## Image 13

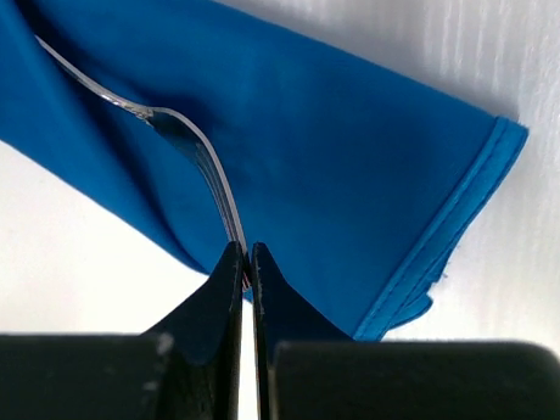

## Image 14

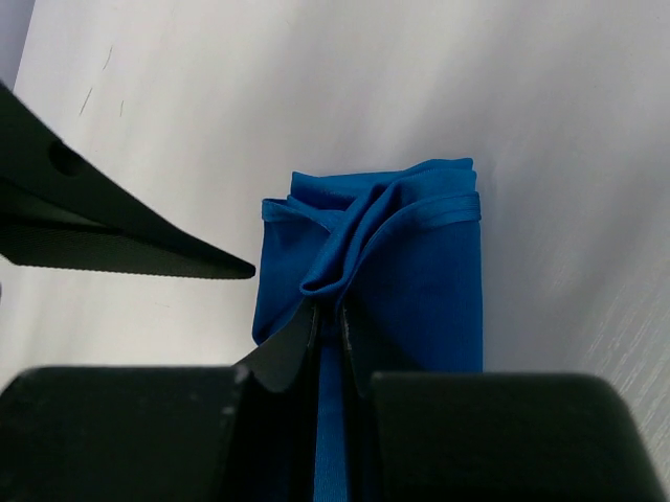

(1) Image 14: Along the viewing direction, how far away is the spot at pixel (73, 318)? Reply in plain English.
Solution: The estimated depth of the spot at pixel (73, 318) from the camera is 310 millimetres.
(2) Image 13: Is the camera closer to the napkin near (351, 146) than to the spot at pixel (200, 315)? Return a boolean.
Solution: false
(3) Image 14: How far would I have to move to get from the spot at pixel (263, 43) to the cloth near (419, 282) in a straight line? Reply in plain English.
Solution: The vector from the spot at pixel (263, 43) to the cloth near (419, 282) has a length of 153 millimetres.
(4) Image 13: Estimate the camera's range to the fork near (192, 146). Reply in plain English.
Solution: The fork near (192, 146) has a depth from the camera of 165 millimetres.
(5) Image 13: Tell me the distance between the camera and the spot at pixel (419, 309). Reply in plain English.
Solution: The camera's distance to the spot at pixel (419, 309) comes out to 177 millimetres.
